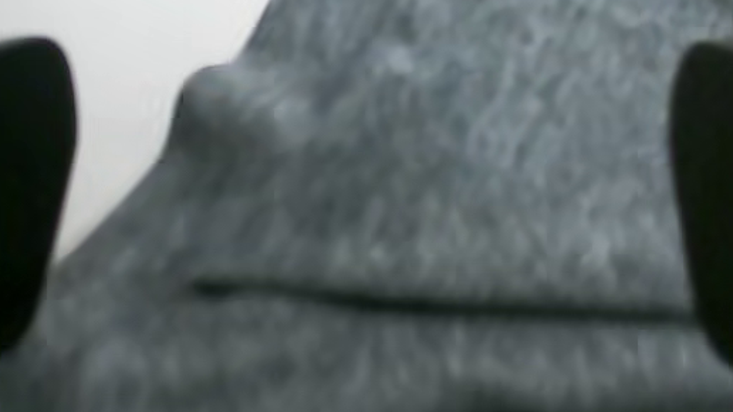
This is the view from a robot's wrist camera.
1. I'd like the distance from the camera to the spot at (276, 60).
21.3 centimetres
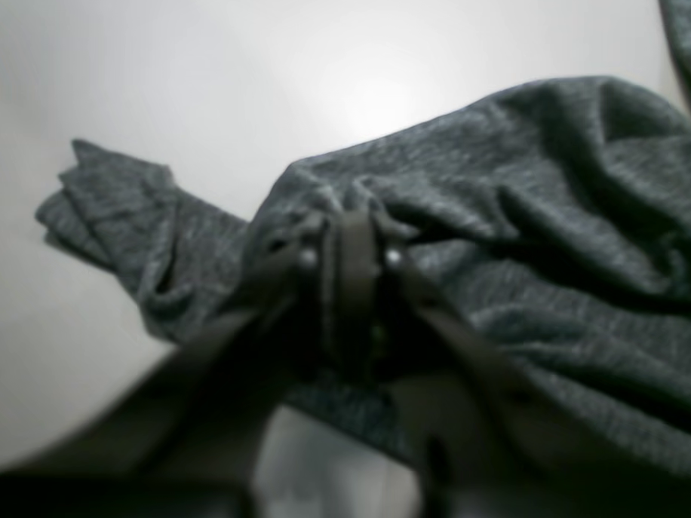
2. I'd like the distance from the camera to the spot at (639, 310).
15.9 centimetres
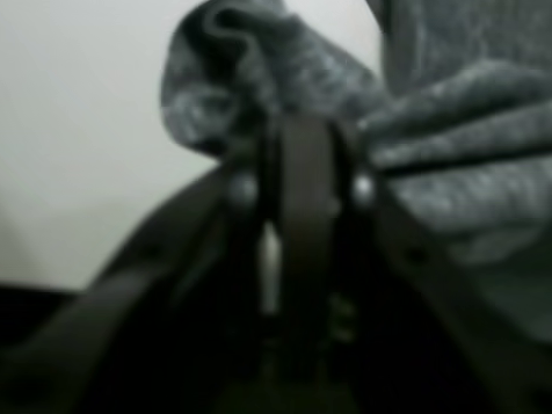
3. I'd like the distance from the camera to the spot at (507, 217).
15.7 centimetres
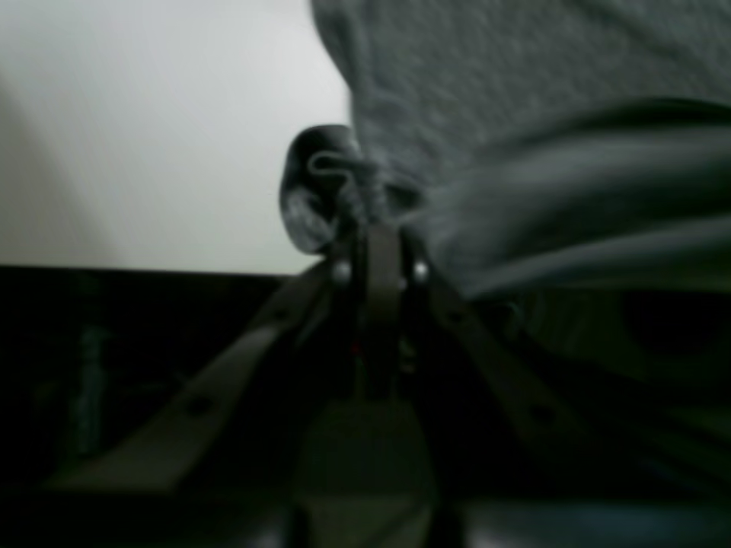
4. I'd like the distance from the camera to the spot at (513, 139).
20.7 centimetres
